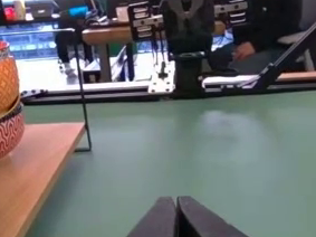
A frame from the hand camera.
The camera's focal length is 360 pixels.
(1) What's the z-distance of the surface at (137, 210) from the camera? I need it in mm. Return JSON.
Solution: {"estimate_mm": 401}
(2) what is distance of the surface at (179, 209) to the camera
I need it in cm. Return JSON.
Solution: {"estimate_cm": 9.4}
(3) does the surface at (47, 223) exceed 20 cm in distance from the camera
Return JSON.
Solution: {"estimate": true}
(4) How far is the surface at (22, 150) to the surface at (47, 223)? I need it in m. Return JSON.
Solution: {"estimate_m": 0.117}
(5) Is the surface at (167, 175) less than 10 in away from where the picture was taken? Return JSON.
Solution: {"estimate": false}
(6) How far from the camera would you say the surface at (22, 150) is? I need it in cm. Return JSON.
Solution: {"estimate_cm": 45.4}
